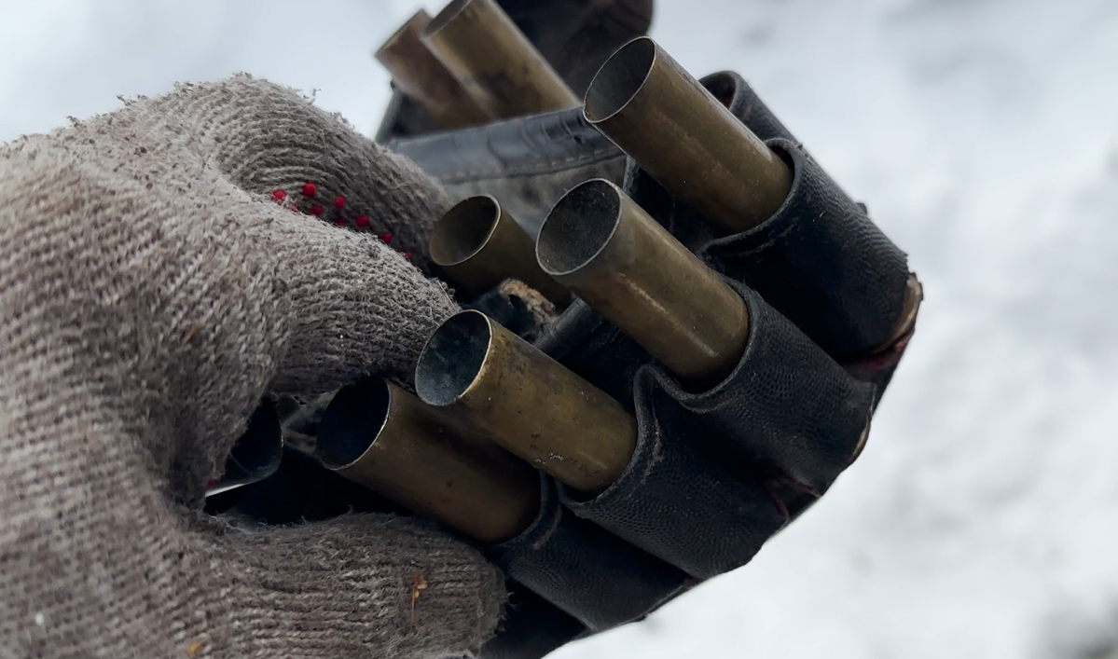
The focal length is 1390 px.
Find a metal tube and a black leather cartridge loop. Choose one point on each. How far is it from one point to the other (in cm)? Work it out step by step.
Metal tube: at (426, 461), depth ≈ 28.8 cm
Black leather cartridge loop: at (732, 449), depth ≈ 31.2 cm
Difference across the image ≈ 6.6 cm
Depth difference = 31.2 - 28.8 = 2.4 cm
Total distance = sqrt(difference across the image^2 + depth difference^2) = sqrt(6.6^2 + 2.4^2) = 7.0 cm
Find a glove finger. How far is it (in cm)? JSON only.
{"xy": [299, 157], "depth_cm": 30.7}
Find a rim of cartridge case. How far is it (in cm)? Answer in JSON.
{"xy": [579, 226], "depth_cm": 28.2}
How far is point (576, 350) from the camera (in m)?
0.304
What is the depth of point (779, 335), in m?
0.299
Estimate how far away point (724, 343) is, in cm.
29.3
